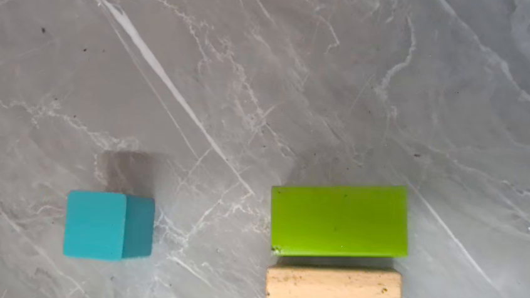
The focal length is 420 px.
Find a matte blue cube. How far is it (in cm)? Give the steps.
Position in the image: (108, 220)
Endpoints: (106, 260), (112, 193)
Size in the image = √((112 - 106)² + (260 - 193)²) = 67 px
Actual size ≈ 3.0 cm
Distance = focal length · actual size / size in the image = 420 · 3.0 / 67 = 18.8 cm
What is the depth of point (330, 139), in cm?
22.0
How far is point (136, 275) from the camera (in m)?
0.226
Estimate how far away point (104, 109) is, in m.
0.234
